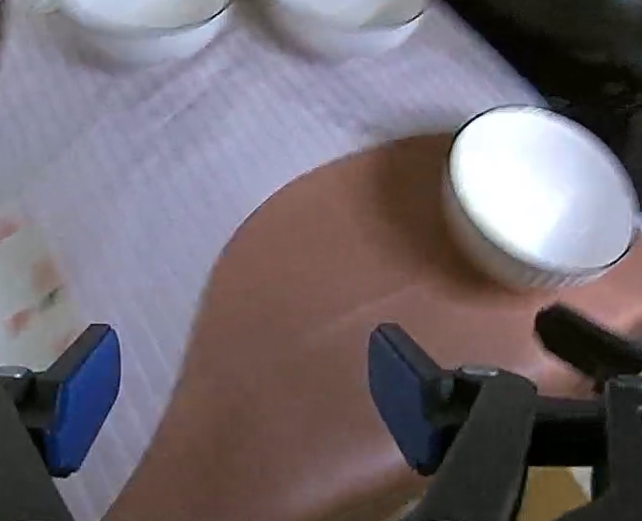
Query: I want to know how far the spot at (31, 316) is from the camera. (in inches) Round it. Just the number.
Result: 12
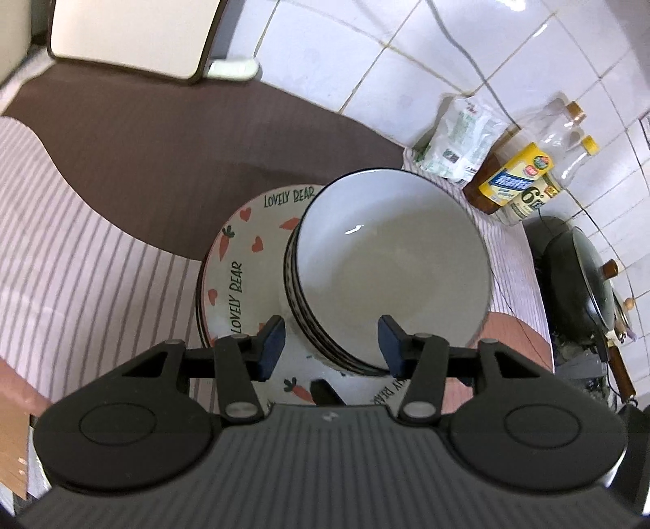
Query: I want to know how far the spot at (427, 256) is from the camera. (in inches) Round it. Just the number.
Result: 7
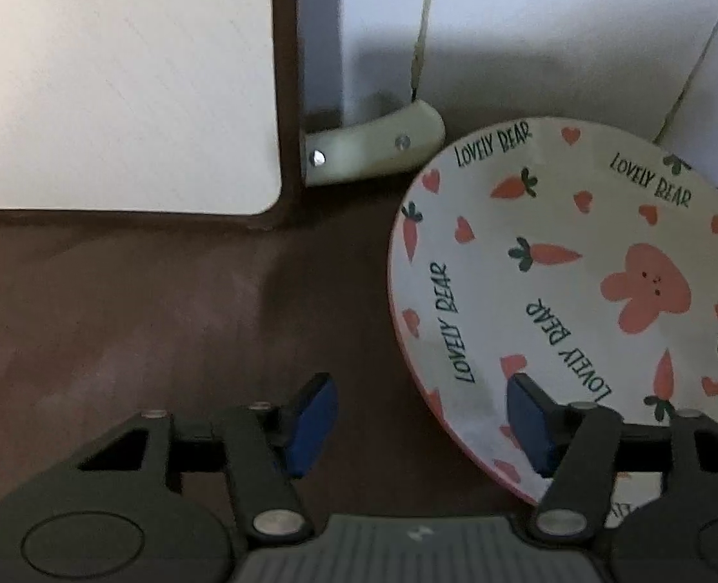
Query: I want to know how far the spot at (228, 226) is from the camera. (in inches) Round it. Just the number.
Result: 9
